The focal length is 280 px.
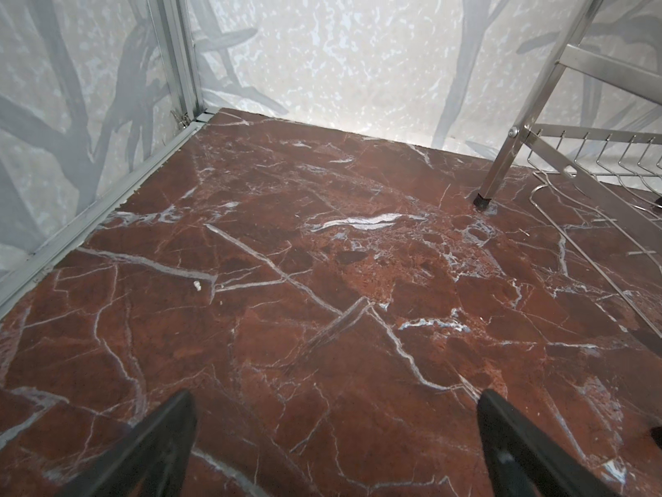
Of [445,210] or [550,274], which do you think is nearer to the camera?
[550,274]

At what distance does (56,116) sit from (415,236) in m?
0.355

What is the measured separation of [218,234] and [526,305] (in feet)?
0.878

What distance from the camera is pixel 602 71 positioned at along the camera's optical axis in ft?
0.632

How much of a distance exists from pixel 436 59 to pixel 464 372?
1.228 feet

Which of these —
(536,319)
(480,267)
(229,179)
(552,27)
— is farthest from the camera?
(552,27)

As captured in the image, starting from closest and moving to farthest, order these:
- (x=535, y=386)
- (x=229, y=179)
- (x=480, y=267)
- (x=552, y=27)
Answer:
(x=535, y=386) < (x=480, y=267) < (x=229, y=179) < (x=552, y=27)

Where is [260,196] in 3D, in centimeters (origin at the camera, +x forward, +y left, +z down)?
(28.5, 7.1, -4.9)

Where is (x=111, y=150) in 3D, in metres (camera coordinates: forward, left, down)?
(0.333, 0.256, -0.106)

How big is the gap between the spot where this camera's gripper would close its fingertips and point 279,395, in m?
0.081

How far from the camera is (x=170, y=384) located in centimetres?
16.1

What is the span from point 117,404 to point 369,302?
16.0 cm

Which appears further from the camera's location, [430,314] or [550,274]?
[550,274]

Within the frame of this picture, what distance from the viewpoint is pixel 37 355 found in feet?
0.539

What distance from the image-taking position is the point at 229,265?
22.0cm

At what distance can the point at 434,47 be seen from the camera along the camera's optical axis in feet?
1.202

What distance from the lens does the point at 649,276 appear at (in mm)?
275

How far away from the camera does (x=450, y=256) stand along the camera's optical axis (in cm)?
25.7

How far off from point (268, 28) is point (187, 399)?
0.431 meters

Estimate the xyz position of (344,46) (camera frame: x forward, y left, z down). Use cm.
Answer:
(37.8, -2.0, -25.7)

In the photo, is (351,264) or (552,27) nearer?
(351,264)

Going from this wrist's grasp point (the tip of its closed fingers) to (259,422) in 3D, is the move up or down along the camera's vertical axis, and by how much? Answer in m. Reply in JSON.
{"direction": "down", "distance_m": 0.038}

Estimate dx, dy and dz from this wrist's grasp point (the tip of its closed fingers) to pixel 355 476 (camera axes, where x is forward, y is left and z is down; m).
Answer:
(0.047, -0.010, 0.058)

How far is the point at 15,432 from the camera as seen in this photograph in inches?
5.50

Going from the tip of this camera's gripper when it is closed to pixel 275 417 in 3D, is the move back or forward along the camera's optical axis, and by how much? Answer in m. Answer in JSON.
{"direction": "forward", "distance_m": 0.061}

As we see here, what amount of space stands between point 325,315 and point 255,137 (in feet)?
0.856

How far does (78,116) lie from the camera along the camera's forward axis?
289 mm
